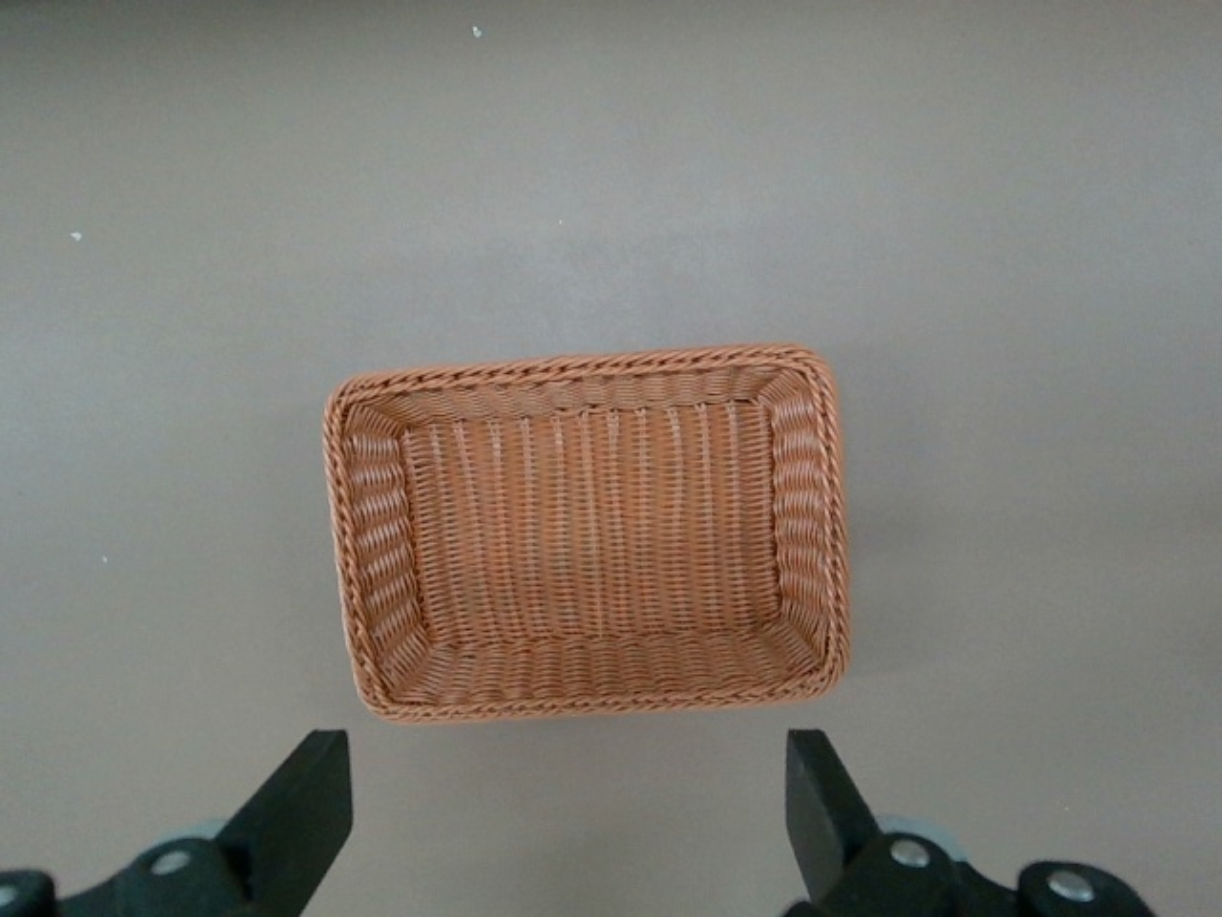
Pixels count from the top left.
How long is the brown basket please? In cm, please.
Approximately 33.9 centimeters
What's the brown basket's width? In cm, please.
Approximately 24.0 centimeters
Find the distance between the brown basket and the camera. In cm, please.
Approximately 55.4 centimeters
